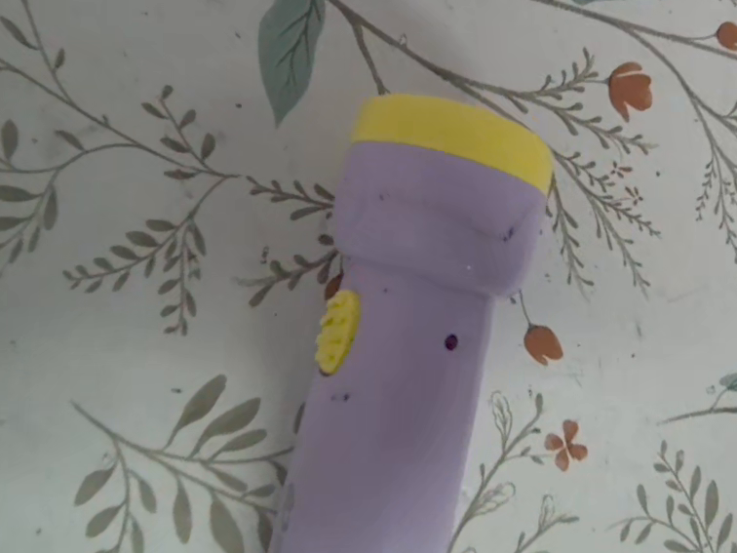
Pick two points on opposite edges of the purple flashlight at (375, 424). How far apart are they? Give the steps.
Real size ≈ 3.4 cm
Edge pixels: (304, 410), (467, 444)
Size in the image = √((467 - 304)² + (444 - 410)²) = 167 px
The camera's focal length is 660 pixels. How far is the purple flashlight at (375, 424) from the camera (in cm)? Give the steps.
Distance from the camera = focal length × real size / size in the image = 660 × 3.4 / 167 = 13.4 cm
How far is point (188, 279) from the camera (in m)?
0.150
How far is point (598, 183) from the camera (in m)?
0.183
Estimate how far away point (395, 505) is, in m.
0.126
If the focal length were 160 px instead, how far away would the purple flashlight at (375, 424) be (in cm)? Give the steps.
Distance from the camera = focal length × real size / size in the image = 160 × 3.4 / 167 = 3.3 cm
